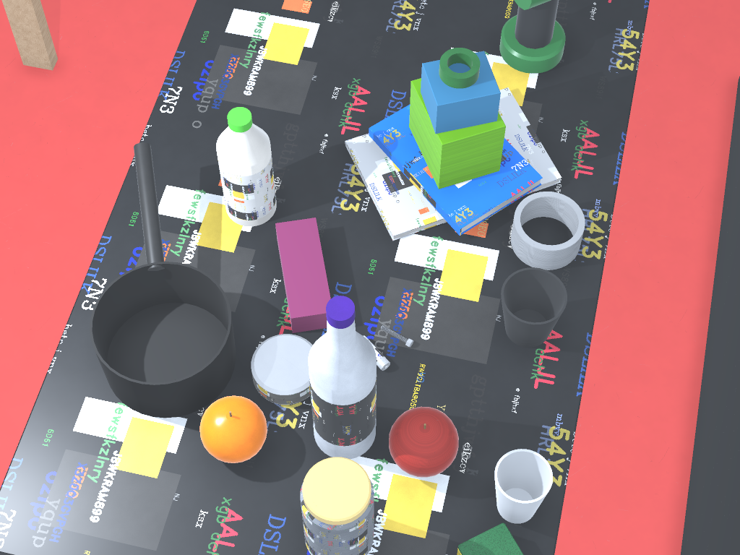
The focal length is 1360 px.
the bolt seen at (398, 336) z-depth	1.72 m.
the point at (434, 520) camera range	1.60 m.
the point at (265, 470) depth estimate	1.64 m.
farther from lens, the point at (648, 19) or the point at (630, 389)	The point at (648, 19).
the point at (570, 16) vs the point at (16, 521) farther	The point at (570, 16).
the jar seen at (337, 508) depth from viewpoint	1.45 m.
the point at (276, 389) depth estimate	1.65 m.
